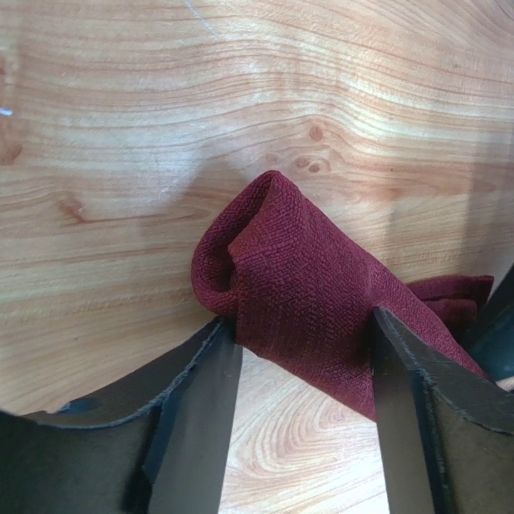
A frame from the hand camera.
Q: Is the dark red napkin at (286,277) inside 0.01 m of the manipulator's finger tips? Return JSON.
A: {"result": false}
